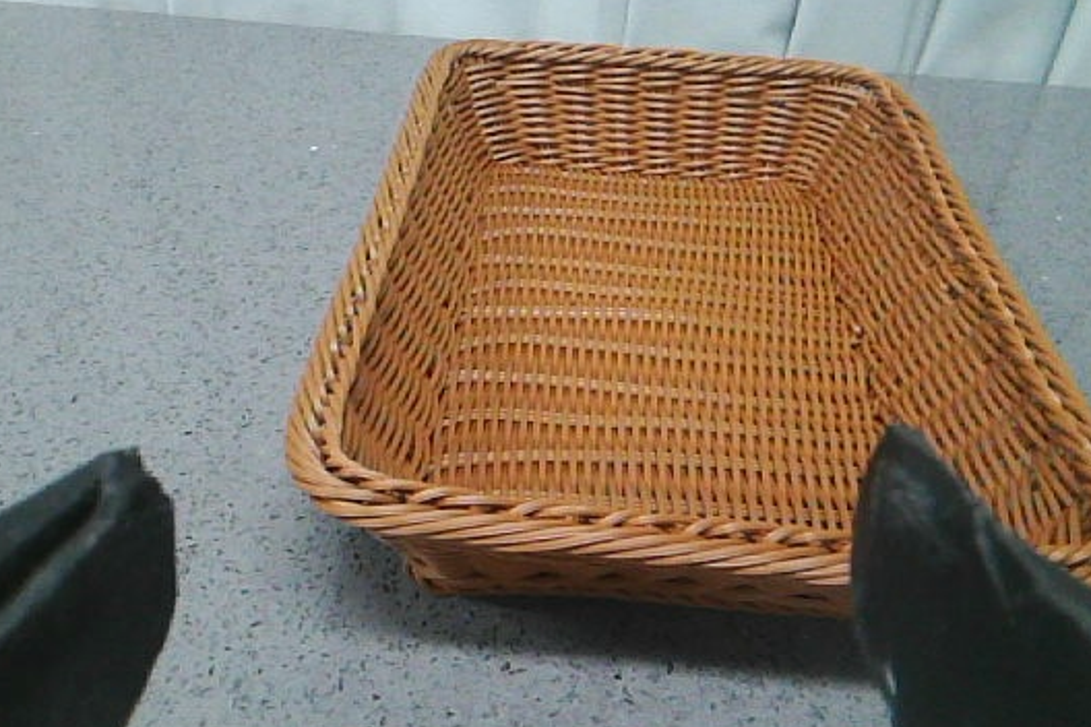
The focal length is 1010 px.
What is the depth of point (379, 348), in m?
0.345
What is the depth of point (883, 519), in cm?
9.6
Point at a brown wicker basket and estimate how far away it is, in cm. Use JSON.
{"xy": [397, 504], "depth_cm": 26.2}
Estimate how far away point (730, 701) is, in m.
0.300
